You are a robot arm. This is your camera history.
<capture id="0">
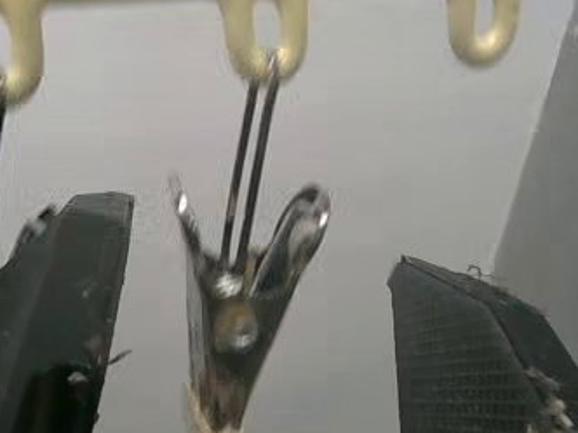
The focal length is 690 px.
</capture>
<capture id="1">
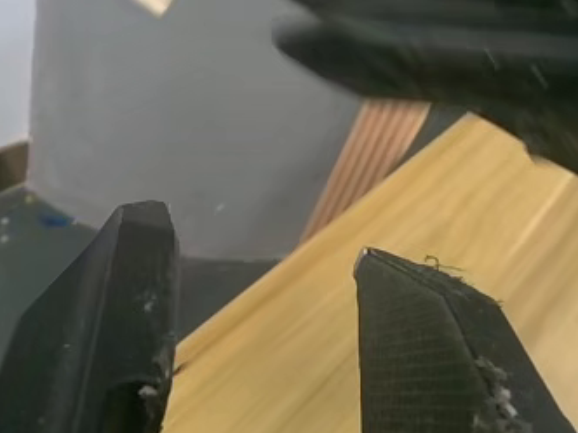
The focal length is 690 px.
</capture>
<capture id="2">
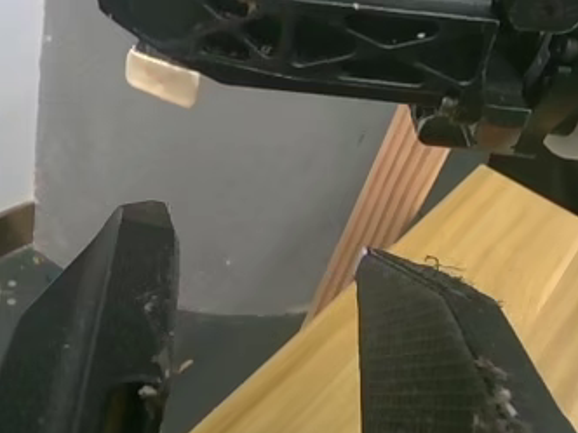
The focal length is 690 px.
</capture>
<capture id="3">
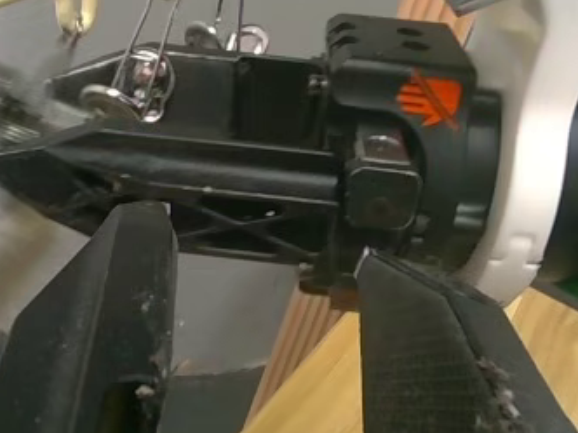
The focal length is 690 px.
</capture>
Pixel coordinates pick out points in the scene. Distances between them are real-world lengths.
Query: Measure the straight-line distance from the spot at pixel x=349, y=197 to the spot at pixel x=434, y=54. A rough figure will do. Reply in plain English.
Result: distance from the spot at pixel x=349, y=197 to the spot at pixel x=434, y=54 is roughly 4 centimetres
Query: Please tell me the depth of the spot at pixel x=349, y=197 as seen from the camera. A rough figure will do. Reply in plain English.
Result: By my estimate, the spot at pixel x=349, y=197 is 12 centimetres from the camera.
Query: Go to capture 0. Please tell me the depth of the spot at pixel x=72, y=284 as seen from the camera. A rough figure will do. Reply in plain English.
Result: The range from the camera to the spot at pixel x=72, y=284 is 7 centimetres.
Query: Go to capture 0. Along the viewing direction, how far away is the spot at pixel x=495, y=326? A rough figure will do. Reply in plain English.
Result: The photo places the spot at pixel x=495, y=326 at a depth of 8 centimetres.
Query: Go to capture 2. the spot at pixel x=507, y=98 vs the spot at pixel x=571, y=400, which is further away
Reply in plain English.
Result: Of the spot at pixel x=507, y=98 and the spot at pixel x=571, y=400, the one farther from the camera is the spot at pixel x=571, y=400.
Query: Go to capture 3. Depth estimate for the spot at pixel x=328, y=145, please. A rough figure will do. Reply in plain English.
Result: Seen from the camera, the spot at pixel x=328, y=145 lies at a depth of 14 centimetres.
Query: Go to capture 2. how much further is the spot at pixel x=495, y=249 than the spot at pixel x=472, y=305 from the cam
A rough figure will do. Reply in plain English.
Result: Along the optical axis, the spot at pixel x=495, y=249 lies beyond the spot at pixel x=472, y=305 by 40 centimetres.
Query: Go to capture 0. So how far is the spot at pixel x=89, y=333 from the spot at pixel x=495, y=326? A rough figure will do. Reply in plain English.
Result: The segment joining the spot at pixel x=89, y=333 and the spot at pixel x=495, y=326 has a length of 5 centimetres.
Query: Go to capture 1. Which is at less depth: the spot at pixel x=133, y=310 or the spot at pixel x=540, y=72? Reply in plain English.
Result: From the camera's viewpoint, the closer of the spot at pixel x=133, y=310 and the spot at pixel x=540, y=72 is the spot at pixel x=133, y=310.
